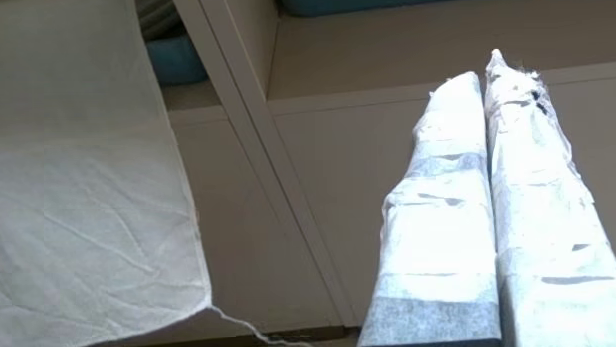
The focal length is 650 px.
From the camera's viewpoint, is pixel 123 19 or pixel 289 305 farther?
pixel 289 305

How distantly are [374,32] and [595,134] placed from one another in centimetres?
17.8

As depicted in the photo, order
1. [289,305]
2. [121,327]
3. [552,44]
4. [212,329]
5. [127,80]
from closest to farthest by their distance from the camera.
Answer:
[552,44]
[127,80]
[121,327]
[289,305]
[212,329]

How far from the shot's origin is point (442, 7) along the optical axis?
0.459 m

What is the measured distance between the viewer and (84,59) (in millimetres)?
449

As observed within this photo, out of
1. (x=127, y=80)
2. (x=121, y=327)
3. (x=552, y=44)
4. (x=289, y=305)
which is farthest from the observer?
(x=289, y=305)

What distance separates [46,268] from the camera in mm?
499

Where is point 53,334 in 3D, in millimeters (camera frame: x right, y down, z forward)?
(-179, 115, 516)

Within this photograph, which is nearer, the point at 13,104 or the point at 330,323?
the point at 13,104

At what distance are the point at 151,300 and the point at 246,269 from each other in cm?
13.0

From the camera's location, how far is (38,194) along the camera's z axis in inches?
18.96

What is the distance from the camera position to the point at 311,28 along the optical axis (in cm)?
47.7

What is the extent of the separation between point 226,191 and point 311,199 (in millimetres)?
65

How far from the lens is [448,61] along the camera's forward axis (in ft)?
1.394

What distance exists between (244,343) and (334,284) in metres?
0.182

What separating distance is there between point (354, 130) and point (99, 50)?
17.5cm

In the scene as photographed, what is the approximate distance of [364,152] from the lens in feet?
1.549

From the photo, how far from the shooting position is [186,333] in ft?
2.388

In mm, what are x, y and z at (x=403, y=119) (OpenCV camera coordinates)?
(68, -38, 443)

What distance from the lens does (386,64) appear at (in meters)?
0.436

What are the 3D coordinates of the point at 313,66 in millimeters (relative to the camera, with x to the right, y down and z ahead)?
(6, -75, 451)

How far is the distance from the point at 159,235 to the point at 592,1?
352mm

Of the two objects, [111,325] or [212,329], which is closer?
[111,325]
